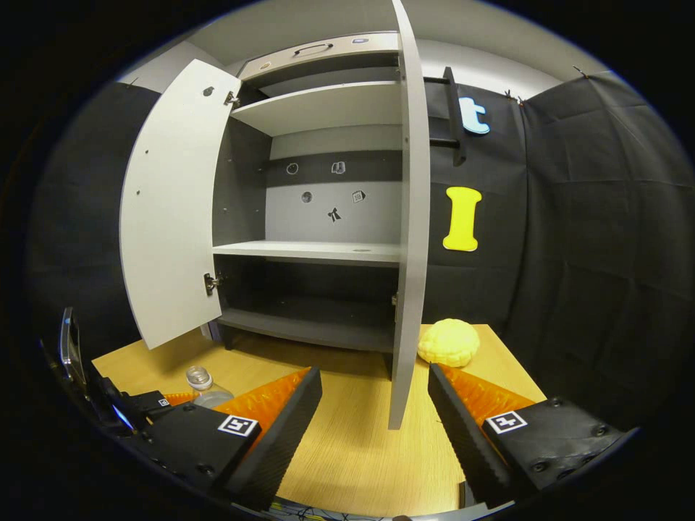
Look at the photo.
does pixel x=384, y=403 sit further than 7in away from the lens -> Yes
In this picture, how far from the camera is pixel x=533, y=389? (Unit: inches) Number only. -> 13.8
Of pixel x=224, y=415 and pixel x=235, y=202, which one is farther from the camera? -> pixel x=235, y=202
